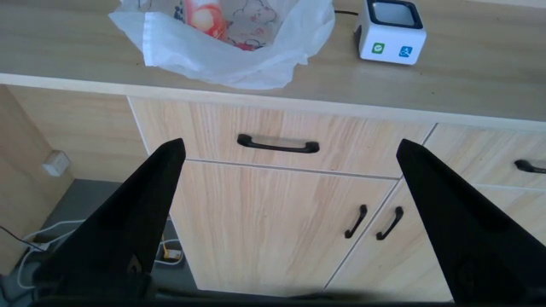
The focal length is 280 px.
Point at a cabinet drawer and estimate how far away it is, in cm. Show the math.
Position in the image: (262, 220)
Edges: (174, 223), (354, 240)
Span in pixels = √((354 - 174)² + (240 - 223)²) = 181 px
Physical span ≈ 43.8 cm
Depth = focal length × physical span / span in pixels = 280 × 43.8 / 181 = 67.8 cm
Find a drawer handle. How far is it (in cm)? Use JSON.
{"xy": [311, 148], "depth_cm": 44.6}
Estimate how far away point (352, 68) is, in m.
0.455
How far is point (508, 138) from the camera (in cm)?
42.7
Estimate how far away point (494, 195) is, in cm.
53.4
